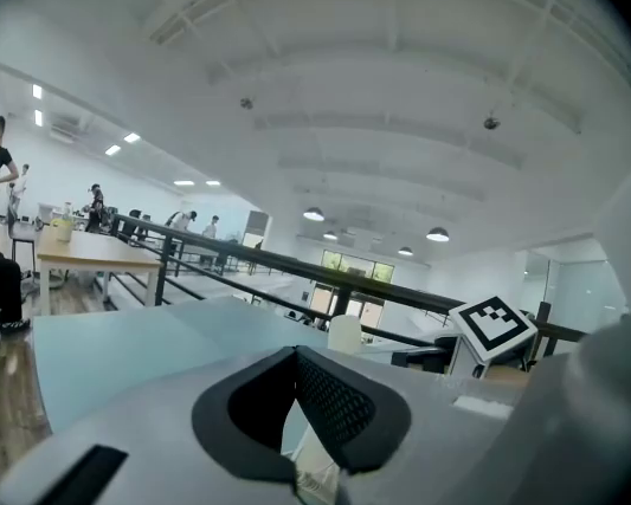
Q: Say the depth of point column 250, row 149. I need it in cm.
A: 357.9 cm
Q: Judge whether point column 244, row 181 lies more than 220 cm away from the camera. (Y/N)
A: Y
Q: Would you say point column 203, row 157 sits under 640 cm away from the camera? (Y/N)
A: Y
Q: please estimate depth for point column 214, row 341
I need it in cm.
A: 43.7 cm
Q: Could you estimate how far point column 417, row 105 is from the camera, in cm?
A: 214.4 cm
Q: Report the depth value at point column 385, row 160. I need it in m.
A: 3.651 m
